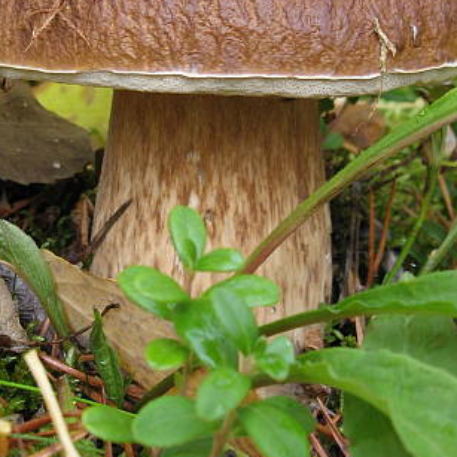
1. How wide should I open the fingers to get around the mushroom stem at (x=218, y=186)?
A. 70 millimeters
B. 36 millimeters
C. 99 millimeters
D. 50 millimeters
D. 50 millimeters
2. How far into the scene is the mushroom at (x=229, y=36), counting from the camera?
A. 611 millimeters
B. 281 millimeters
B. 281 millimeters
